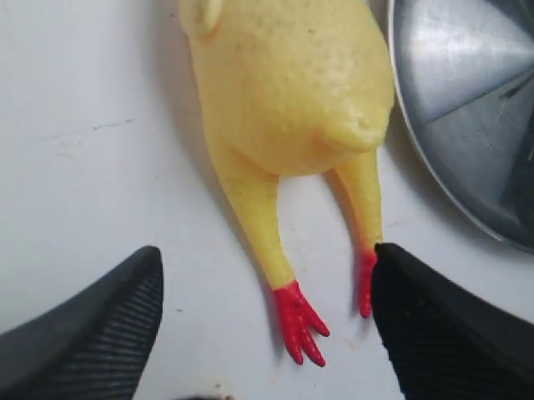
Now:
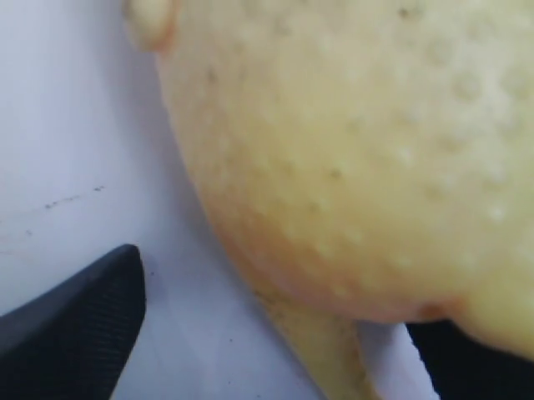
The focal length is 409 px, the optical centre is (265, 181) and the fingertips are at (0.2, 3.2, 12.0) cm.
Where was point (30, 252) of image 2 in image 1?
[79, 155]
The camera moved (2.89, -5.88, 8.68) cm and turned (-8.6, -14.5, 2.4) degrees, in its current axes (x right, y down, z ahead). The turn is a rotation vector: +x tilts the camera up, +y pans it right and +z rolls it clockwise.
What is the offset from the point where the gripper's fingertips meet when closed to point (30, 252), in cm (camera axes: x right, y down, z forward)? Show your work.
In image 1: (79, 155)
Lens distortion: small
Without the rotation = (79, 155) rotated by (8.6, 14.5, -2.4) degrees = (189, 102)
Parallax in x = 189 - 30 = 159 px
Pixels from centre = 189 - 265 = -76 px
Depth = (focal length × move right - pixels from centre × move ahead) / parallax = (409 × 2.89 - (-76) × 8.68) / 159 = (1182.01 - (-659.68)) / 159 = 1841.69 / 159 = 11.6 cm
Right of the camera = (x - centre x) × depth / focal length = (30 - 265) × 11.6 / 409 = -6.7 cm
Down from the camera = (y - centre y) × depth / focal length = (252 - 181) × 11.6 / 409 = 2.0 cm
From the fingertips = (right, down, depth) - fingertips = (-6.7, 2.0, 11.6) - (0.2, 3.2, 12.0) = (-6.9, -1.2, -0.4) cm
Would closing now pinch that exact spot? no
